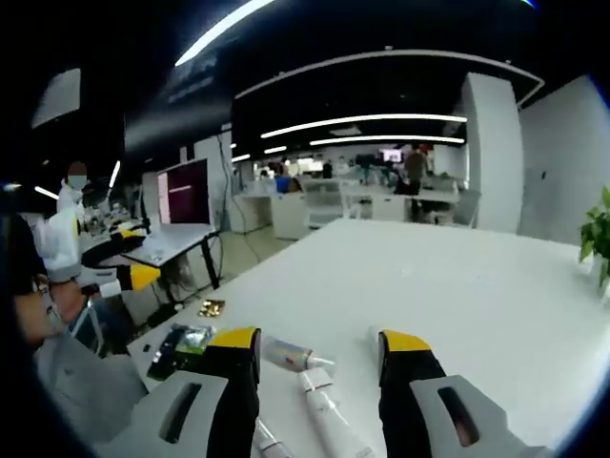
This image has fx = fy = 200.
Quick one: depth of the point at 294,369? No need to be exact. -> Approximately 266 millimeters.
how far the point at 185,322 from the point at 373,154
No need to be exact. -> Approximately 4820 millimeters.
From the camera's point of view, is the point at 185,322 more than 700 millimeters away? (Y/N) -> N.
Which has the larger distance to the camera, the point at 162,123 or the point at 282,213? -> The point at 282,213.
Depth of the point at 457,337 from the viewer? No need to be exact. -> Approximately 276 millimeters.
how far away is the point at 468,201 from the camera in this shot
No need to be exact. -> Approximately 1631 millimeters.
Say the depth of the point at 373,154. No need to be exact. -> Approximately 4345 millimeters.
Taking depth into account, what's the distance between the point at 457,337 and the point at 294,369? No need to be exact. -> Approximately 299 millimeters.
